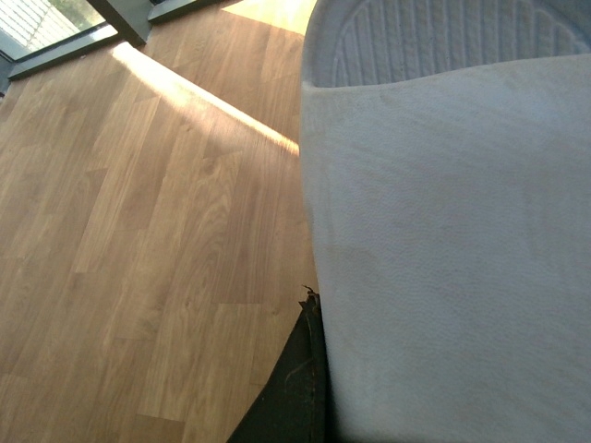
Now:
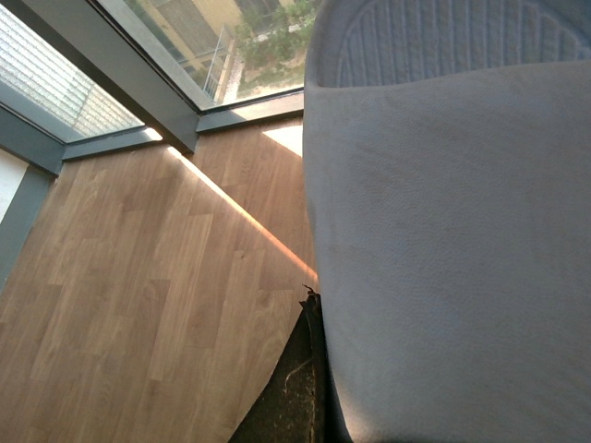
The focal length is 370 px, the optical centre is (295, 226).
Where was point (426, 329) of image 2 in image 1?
moved
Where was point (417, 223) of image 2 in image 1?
moved
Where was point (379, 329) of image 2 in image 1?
moved
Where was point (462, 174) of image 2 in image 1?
moved
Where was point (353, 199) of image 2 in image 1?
moved
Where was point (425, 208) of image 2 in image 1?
moved
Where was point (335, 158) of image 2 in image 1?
moved
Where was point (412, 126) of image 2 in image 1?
moved
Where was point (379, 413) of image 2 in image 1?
on the gripper
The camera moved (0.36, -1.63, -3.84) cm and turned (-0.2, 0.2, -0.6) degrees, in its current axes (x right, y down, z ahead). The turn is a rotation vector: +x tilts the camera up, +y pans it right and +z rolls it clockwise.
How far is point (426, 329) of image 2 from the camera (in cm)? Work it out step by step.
Same point in image 1: it moved, so can't triangulate
Estimated depth ≈ 6.6 cm
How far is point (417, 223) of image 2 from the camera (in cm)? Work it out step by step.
Same point in image 1: it moved, so can't triangulate
Estimated depth ≈ 6.8 cm
